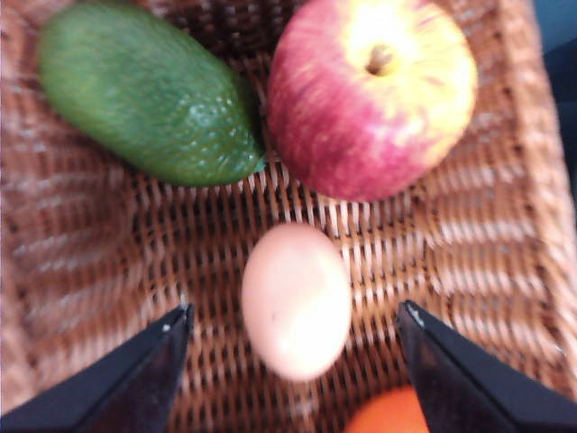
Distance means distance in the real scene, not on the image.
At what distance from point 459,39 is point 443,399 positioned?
0.347 ft

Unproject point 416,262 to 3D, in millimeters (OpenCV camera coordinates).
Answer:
(55, 22, 194)

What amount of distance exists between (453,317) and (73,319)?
0.507 ft

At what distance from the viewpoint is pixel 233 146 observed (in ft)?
0.481

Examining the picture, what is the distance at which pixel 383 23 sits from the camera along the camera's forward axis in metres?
0.127

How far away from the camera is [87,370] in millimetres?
87

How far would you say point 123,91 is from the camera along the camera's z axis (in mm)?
129

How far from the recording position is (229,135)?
0.471 feet

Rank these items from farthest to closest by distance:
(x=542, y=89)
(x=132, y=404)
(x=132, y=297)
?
1. (x=132, y=297)
2. (x=542, y=89)
3. (x=132, y=404)

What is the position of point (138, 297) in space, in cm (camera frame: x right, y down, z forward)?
(-6.9, 3.5, 17.6)

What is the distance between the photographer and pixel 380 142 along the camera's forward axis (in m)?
0.122

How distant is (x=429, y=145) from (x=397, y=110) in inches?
0.70

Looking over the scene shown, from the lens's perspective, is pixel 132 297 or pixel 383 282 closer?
pixel 132 297

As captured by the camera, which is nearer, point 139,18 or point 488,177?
point 139,18

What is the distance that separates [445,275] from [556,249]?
1.93 inches

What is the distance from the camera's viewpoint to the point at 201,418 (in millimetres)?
183

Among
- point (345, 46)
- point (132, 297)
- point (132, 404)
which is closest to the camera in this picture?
point (132, 404)

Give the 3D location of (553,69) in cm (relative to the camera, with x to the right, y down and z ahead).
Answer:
(12.9, -7.5, 21.0)

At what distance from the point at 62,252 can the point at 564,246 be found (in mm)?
177

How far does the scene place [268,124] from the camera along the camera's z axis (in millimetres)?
147

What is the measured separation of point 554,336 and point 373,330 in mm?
72

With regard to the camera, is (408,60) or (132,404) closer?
(132,404)

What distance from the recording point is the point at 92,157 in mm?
166
